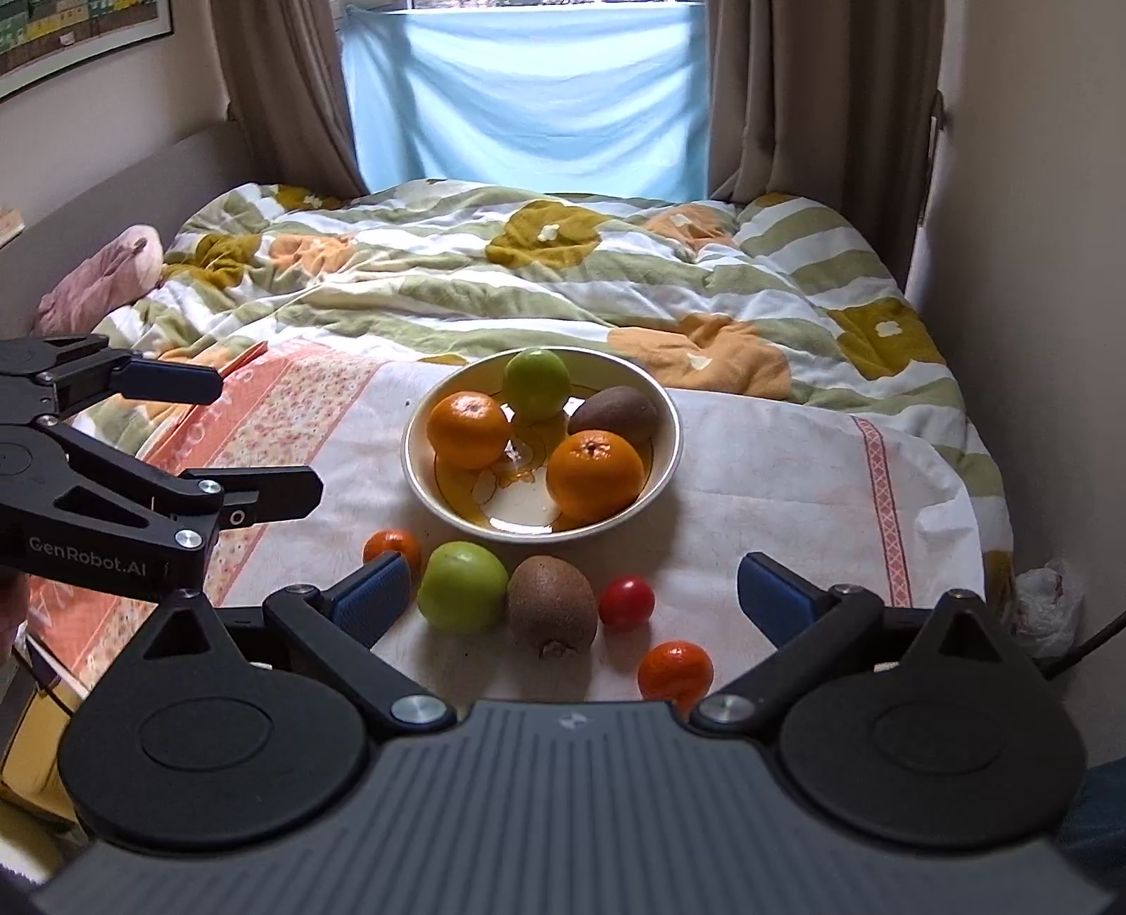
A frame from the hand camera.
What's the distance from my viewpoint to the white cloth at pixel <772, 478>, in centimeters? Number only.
37.3
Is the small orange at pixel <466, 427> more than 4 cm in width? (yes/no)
Yes
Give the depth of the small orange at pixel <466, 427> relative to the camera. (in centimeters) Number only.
35.5
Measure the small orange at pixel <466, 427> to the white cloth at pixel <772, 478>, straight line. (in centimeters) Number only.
22.5
